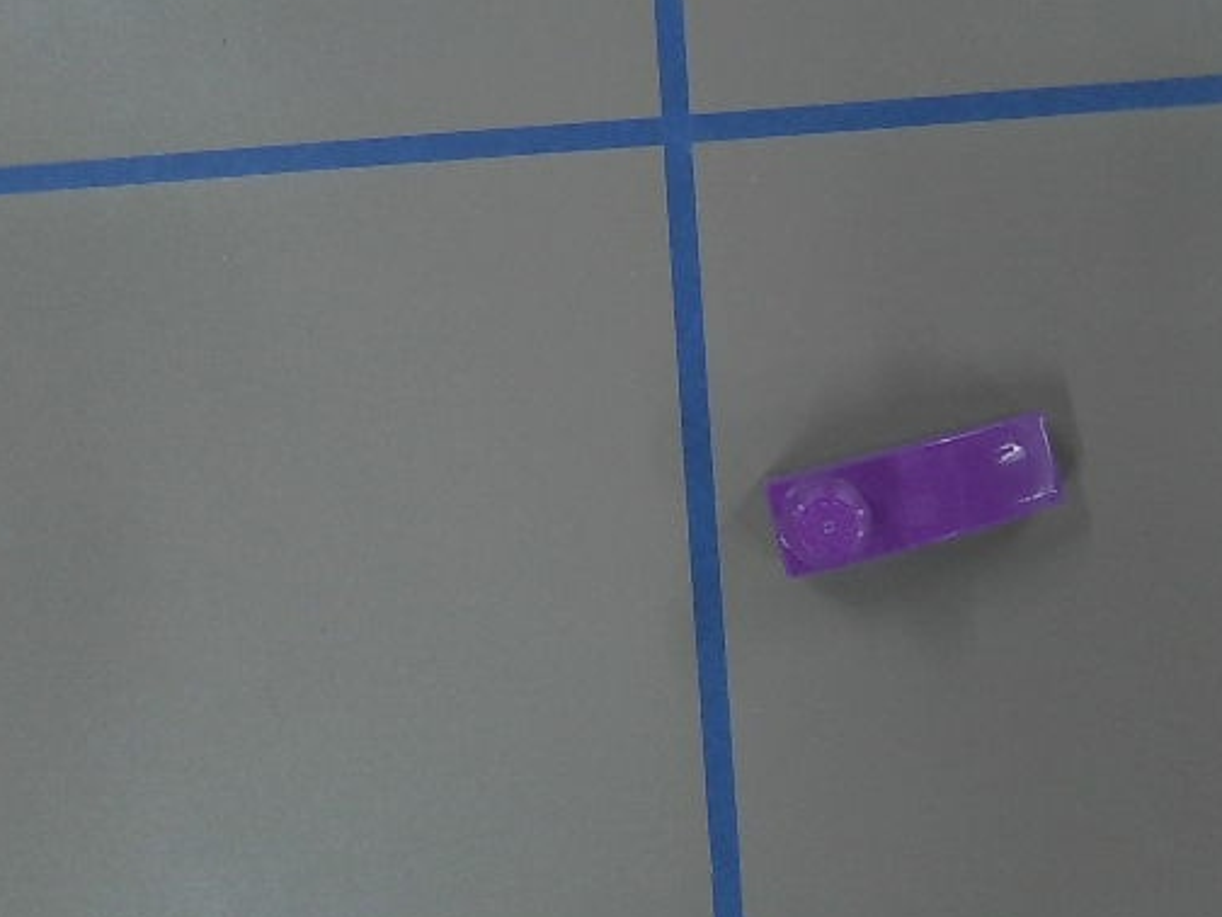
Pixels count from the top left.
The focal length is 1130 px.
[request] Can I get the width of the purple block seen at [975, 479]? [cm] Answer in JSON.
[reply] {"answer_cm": 2.9}
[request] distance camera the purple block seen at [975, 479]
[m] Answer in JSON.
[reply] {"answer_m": 0.346}
